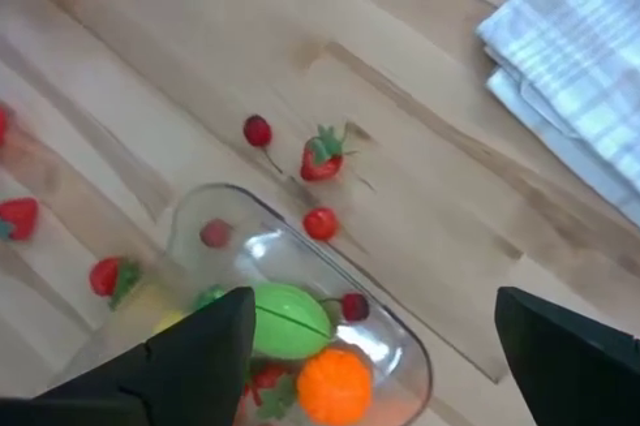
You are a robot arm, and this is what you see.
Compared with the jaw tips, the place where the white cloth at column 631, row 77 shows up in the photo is higher.
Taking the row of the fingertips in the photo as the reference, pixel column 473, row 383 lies below it.
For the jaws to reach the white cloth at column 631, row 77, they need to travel 18.8 centimeters to the right, 5.4 centimeters up and 21.7 centimeters forward.
